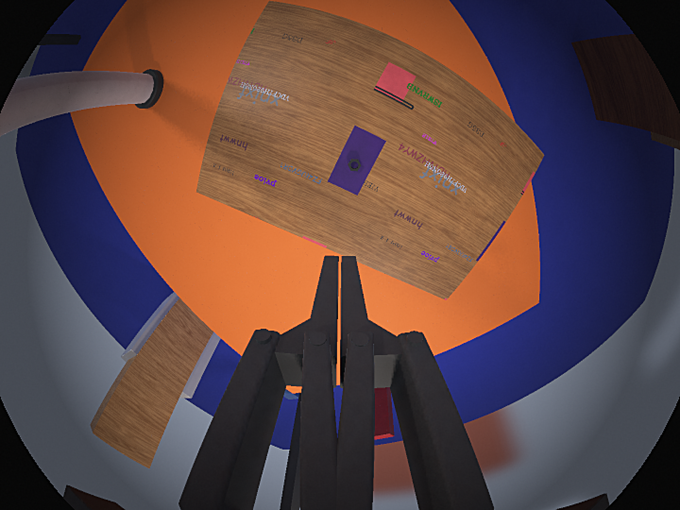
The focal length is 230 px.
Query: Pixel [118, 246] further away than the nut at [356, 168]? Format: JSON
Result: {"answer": true}
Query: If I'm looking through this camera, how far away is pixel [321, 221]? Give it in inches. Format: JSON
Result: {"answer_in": 16.5}
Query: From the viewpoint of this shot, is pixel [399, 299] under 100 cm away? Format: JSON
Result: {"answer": true}
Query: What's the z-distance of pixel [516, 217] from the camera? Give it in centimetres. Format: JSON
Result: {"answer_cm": 38.5}
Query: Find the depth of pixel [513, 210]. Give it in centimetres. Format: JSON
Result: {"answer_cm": 37.7}
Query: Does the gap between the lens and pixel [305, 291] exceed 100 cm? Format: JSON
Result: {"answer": false}
